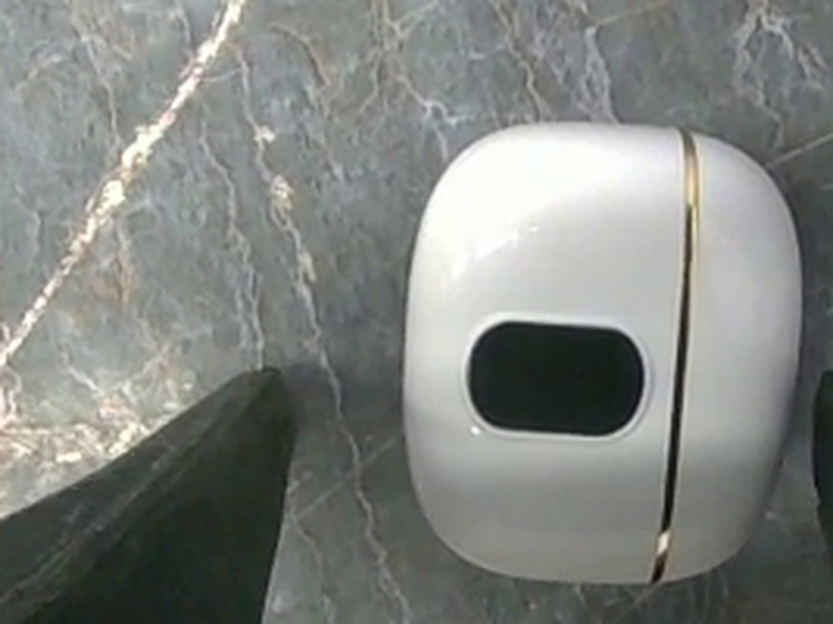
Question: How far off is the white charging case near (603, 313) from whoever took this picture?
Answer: The camera is 13.1 centimetres from the white charging case near (603, 313).

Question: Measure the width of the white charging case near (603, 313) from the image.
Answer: It measures about 4.4 centimetres.

